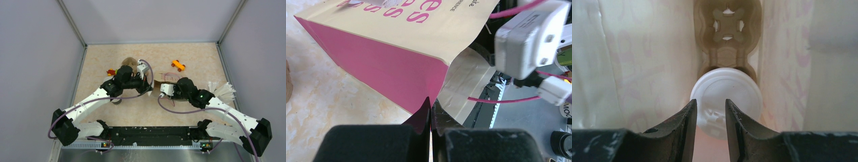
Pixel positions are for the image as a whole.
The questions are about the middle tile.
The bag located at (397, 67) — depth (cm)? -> Approximately 13.2 centimetres
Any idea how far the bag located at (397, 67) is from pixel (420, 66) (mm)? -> Approximately 31 millimetres
